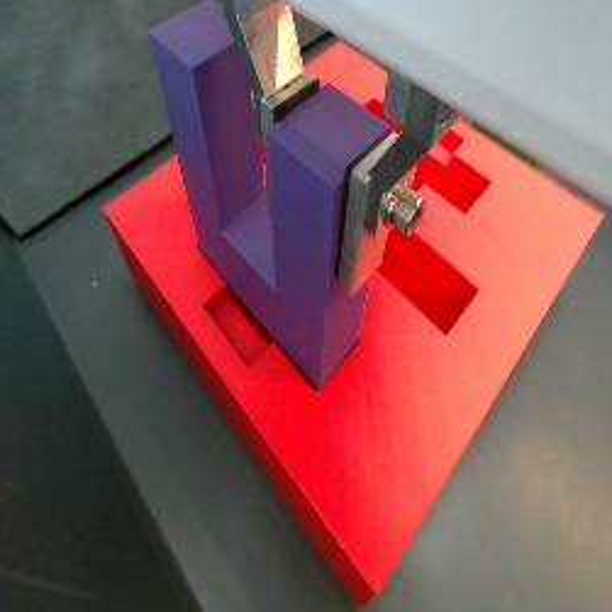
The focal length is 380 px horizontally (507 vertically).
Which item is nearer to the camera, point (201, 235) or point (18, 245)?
point (201, 235)

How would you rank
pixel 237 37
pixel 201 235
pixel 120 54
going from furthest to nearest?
1. pixel 120 54
2. pixel 201 235
3. pixel 237 37

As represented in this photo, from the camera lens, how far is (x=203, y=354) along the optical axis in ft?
0.66

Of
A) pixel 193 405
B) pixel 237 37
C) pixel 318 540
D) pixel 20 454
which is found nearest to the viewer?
pixel 237 37

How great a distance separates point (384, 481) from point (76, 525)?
131 millimetres

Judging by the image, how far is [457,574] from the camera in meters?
0.20

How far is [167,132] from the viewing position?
0.35 m

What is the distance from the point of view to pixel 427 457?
6.85 inches

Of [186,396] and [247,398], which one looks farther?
[186,396]

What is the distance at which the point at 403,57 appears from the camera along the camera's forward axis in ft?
0.24

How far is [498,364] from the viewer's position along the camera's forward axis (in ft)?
0.64

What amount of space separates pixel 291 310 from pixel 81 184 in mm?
245

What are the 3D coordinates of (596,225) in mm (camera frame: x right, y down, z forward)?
(181, -38, 240)

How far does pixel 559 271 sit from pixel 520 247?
0.91 inches

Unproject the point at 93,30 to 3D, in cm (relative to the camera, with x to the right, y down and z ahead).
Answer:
(-18.0, -17.6, 31.9)

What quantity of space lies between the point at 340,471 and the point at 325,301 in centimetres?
6.1

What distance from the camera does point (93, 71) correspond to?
1.050ft

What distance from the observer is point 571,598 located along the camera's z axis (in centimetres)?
19.5

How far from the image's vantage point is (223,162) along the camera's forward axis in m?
0.18

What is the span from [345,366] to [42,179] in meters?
0.28

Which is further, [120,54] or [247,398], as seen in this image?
[120,54]

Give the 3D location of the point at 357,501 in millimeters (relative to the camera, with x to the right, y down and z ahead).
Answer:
(22, 63, 165)

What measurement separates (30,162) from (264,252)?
0.23 metres
